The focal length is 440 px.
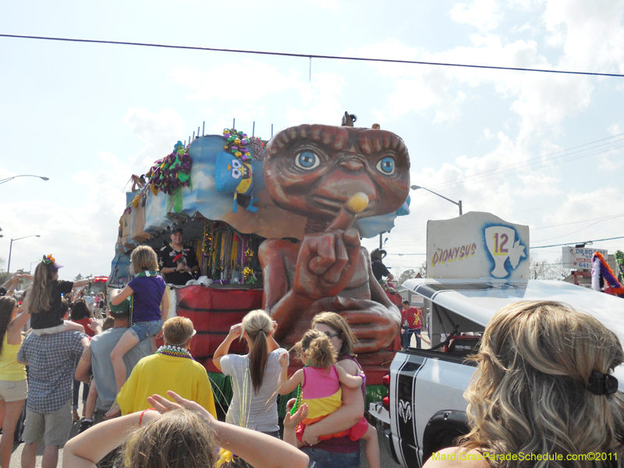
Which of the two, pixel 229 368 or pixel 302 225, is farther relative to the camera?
pixel 302 225

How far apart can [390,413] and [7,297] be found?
134 inches

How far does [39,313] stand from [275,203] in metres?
2.78

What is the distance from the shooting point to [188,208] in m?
5.84

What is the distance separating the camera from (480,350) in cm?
126

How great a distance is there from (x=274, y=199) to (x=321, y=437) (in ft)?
10.7

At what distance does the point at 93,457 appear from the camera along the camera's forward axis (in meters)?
1.41

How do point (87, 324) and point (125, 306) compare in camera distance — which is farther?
point (87, 324)

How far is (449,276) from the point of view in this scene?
15.6 feet

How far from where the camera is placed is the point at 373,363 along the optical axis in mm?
5105

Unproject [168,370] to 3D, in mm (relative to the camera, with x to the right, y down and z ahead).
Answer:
(-826, 786, 2527)

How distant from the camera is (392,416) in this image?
3.28 metres

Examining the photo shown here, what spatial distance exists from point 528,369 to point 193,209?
16.8 feet

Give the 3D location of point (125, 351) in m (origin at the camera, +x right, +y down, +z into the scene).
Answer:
(-1.55, 0.98, 3.66)

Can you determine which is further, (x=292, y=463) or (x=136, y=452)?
(x=292, y=463)

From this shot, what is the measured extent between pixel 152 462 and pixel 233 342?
4316 millimetres

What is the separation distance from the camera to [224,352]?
3.18 meters

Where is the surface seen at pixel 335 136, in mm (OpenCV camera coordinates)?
(274, -1156, 5238)

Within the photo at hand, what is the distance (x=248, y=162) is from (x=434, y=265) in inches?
109

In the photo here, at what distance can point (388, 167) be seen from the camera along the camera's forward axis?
554 centimetres

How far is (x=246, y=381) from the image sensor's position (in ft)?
9.05

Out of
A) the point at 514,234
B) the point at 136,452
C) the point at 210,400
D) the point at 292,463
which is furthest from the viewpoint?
the point at 514,234

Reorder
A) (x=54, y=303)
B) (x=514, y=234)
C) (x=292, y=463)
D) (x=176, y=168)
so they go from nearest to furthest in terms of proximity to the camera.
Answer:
(x=292, y=463) < (x=54, y=303) < (x=514, y=234) < (x=176, y=168)
